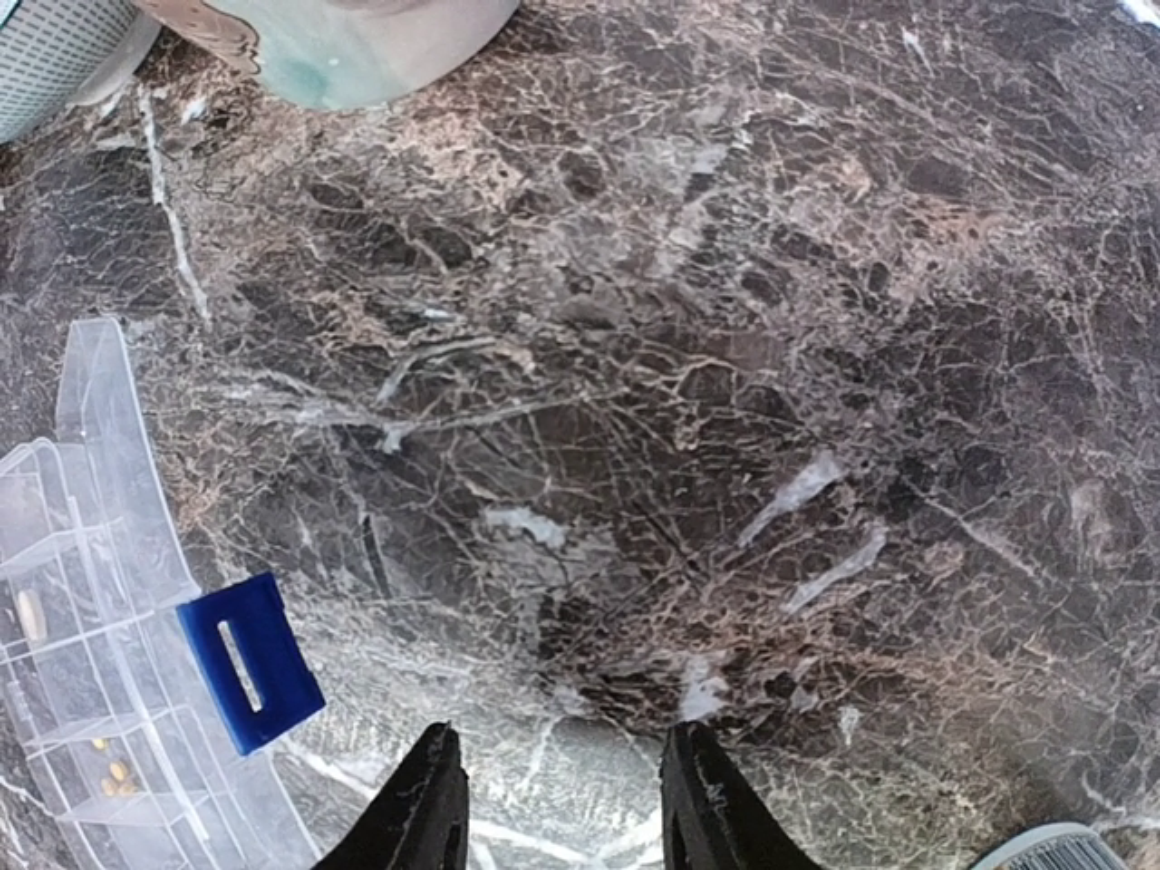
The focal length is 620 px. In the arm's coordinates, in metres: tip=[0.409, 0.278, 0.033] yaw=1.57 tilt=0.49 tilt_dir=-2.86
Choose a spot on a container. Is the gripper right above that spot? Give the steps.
Container: at (319, 53)
Spot straight below the gripper: (580, 708)
Error right in the picture ≈ -0.043 m
Error up in the picture ≈ 0.121 m
Picture right, in the arm's axes = (cos(yaw), sin(yaw)) = (cos(1.57), sin(1.57)) = (0.001, 1.000)
Picture up, in the arm's axes = (-sin(yaw), cos(yaw)) = (-1.000, 0.001)
Move = error right * picture right + error up * picture up = -0.043 * (0.001, 1.000) + 0.121 * (-1.000, 0.001) = (-0.121, -0.043) m
New position = tip + move = (0.409, 0.278) + (-0.121, -0.043) = (0.288, 0.235) m
Distance to move = sqrt((-0.121)^2 + (-0.043)^2) = 0.128 m
Lined up (within 0.02 m)? 0.128 >= 0.02, so no
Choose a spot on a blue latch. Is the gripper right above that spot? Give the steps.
Blue latch: at (247, 608)
Spot straight below the gripper: (580, 708)
Error right in the picture ≈ -0.047 m
Error up in the picture ≈ 0.025 m
Picture right, in the arm's axes = (cos(yaw), sin(yaw)) = (cos(1.57), sin(1.57)) = (0.001, 1.000)
Picture up, in the arm's axes = (-sin(yaw), cos(yaw)) = (-1.000, 0.001)
Move = error right * picture right + error up * picture up = -0.047 * (0.001, 1.000) + 0.025 * (-1.000, 0.001) = (-0.025, -0.047) m
New position = tip + move = (0.409, 0.278) + (-0.025, -0.047) = (0.384, 0.231) m
Distance to move = sqrt((-0.025)^2 + (-0.047)^2) = 0.053 m
Lined up (within 0.02 m)? 0.053 >= 0.02, so no
